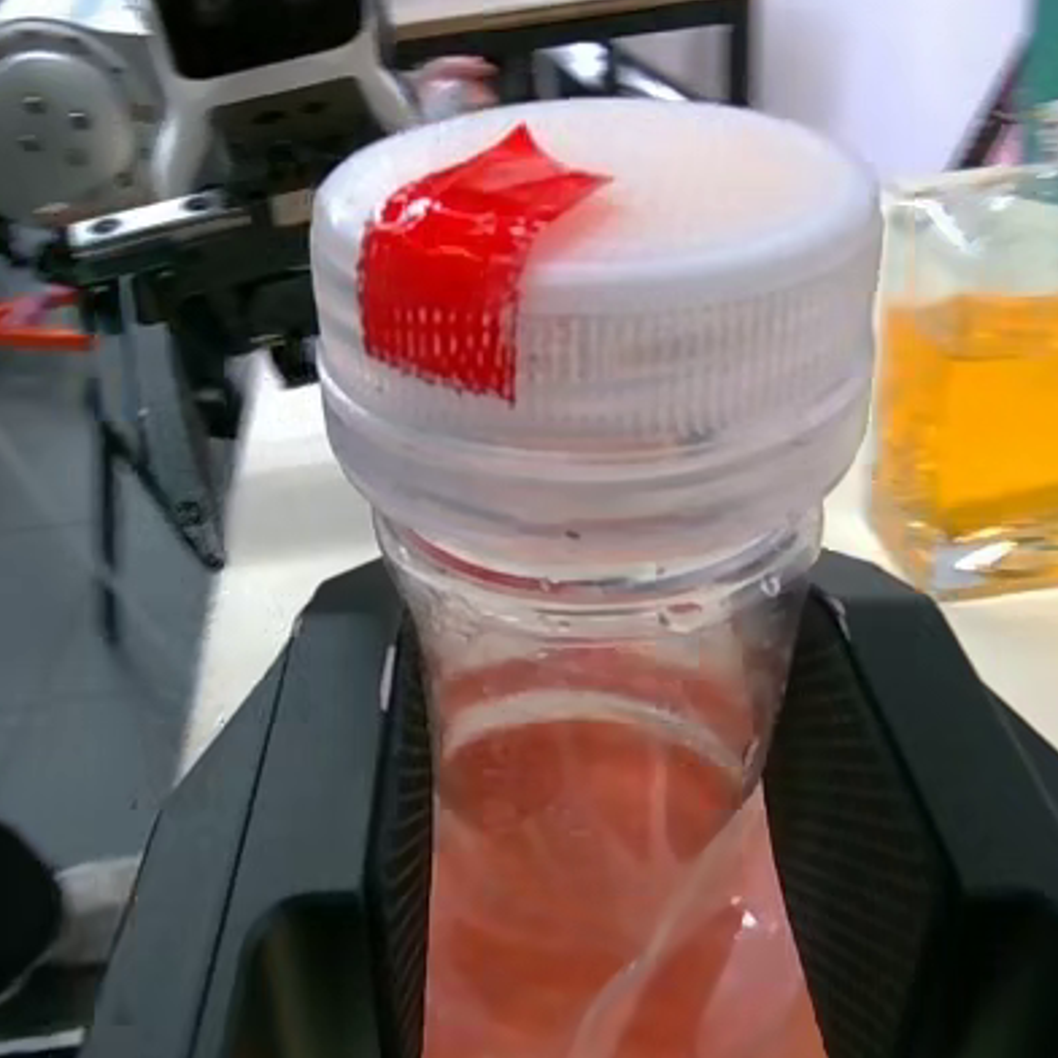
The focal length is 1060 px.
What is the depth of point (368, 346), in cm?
6.7
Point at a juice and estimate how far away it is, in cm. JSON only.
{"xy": [1008, 392], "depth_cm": 29.5}
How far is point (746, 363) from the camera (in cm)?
6.2
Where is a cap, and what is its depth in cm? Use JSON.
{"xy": [689, 317], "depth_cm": 6.0}
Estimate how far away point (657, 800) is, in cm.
8.2
